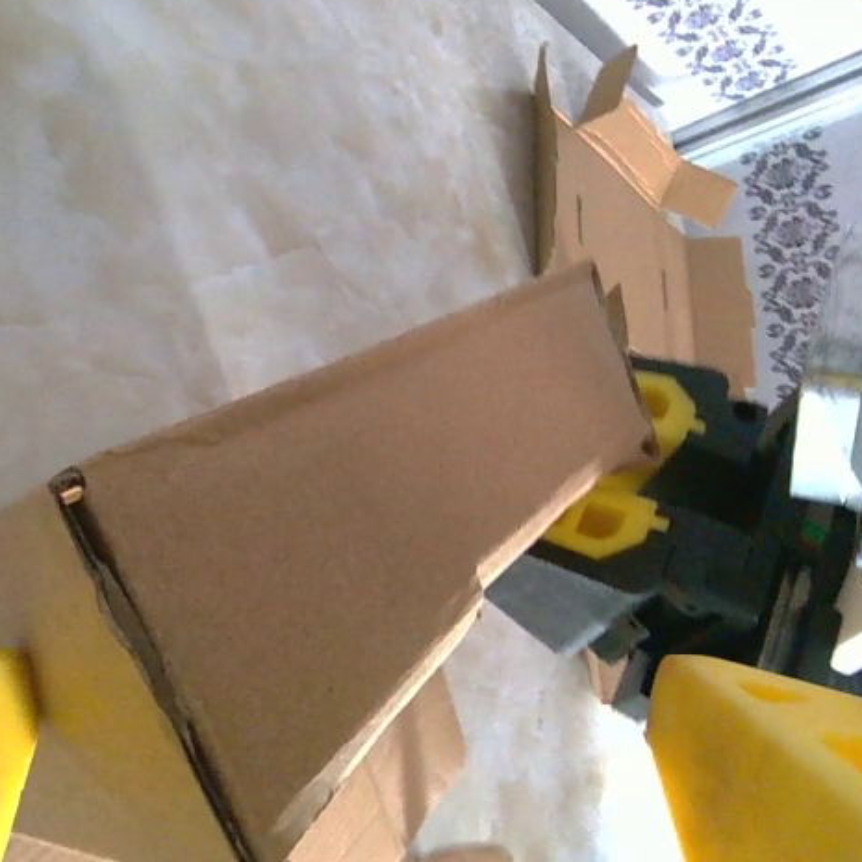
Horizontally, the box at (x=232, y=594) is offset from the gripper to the left.
